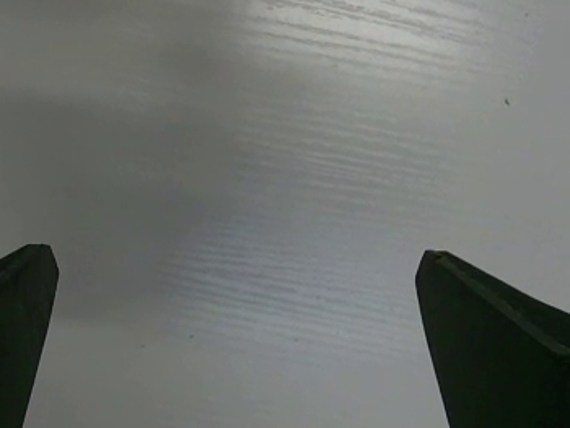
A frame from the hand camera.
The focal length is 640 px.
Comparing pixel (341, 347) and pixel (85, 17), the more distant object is pixel (341, 347).
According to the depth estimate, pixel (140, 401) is 0.266 meters from the camera.
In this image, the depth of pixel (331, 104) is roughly 0.235 meters.
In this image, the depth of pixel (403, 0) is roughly 0.226 meters.
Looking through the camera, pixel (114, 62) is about 0.221 meters away.
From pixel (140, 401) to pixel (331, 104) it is 0.143 meters.
